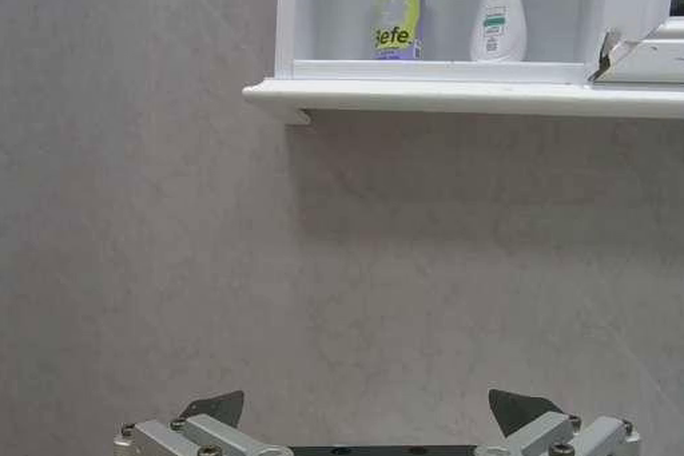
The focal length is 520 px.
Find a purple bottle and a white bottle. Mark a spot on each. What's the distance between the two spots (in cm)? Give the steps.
Purple bottle: at (398, 38), depth ≈ 46.2 cm
White bottle: at (500, 35), depth ≈ 44.2 cm
Gap in the image plane ≈ 8.5 cm
Depth gap = 46.2 - 44.2 = 2.0 cm
Distance = √(gap in the image plane² + depth gap²) = √(8.5² + 2.0²) = 8.7 cm
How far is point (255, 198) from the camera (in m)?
0.578
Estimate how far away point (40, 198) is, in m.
0.623
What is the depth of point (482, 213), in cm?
53.8
